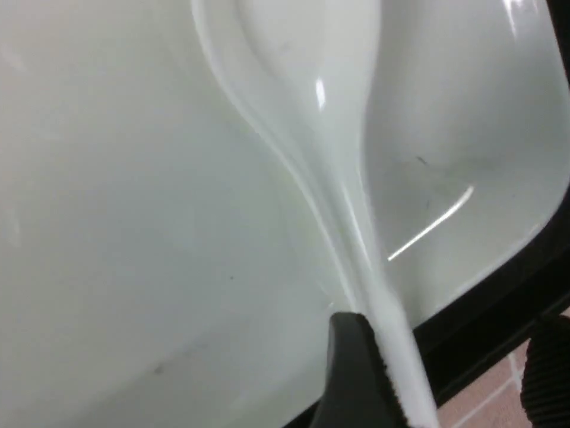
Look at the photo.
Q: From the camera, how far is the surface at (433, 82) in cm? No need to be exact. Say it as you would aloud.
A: Sixteen centimetres
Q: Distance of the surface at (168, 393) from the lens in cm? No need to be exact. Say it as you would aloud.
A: Fifteen centimetres
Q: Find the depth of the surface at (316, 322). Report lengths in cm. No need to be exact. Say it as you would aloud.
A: Sixteen centimetres
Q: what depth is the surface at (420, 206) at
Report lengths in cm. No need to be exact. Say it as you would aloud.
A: Seventeen centimetres
